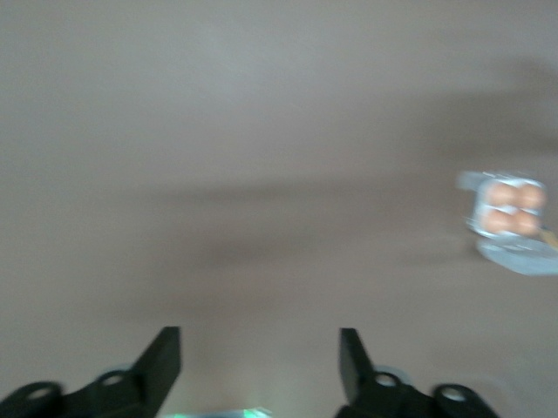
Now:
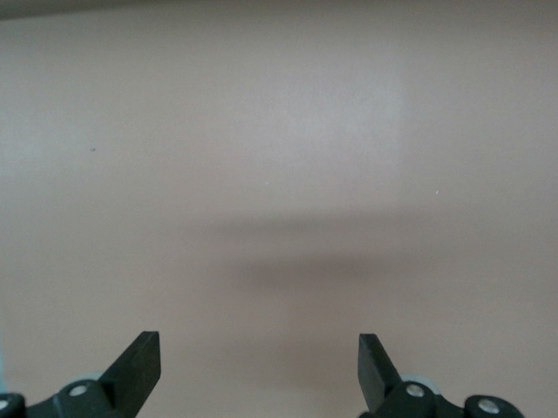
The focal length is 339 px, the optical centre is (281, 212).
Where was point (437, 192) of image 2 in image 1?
[291, 104]
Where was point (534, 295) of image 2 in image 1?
[383, 210]
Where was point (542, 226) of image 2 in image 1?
[391, 142]
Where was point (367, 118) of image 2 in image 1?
[213, 14]
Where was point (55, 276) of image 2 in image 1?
out of view
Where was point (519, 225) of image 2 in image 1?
[370, 141]
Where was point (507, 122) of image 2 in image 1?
[360, 29]
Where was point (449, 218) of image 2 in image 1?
[304, 132]
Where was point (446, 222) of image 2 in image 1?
[302, 137]
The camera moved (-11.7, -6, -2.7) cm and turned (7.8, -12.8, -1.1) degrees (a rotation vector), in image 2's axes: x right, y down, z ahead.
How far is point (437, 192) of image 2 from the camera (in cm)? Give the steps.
Match in image 1: (291, 104)
Lens distortion: small
Without the rotation = (291, 104) rotated by (-7.8, 12.8, 1.1) degrees = (369, 151)
Parallax in x = 369 - 437 = -68 px
Pixels from centre = 369 - 281 = 88 px
Depth = (focal length * move right - pixels from centre * move ahead) / parallax = (339 * (-11.7) - 88 * (-2.7)) / (-68) = (-3966.3 - (-237.6)) / (-68) = -3728.7 / (-68) = 54.8 cm
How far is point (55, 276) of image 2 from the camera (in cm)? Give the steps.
Match in image 1: out of view, so can't triangulate
Estimated depth ≈ 64.4 cm
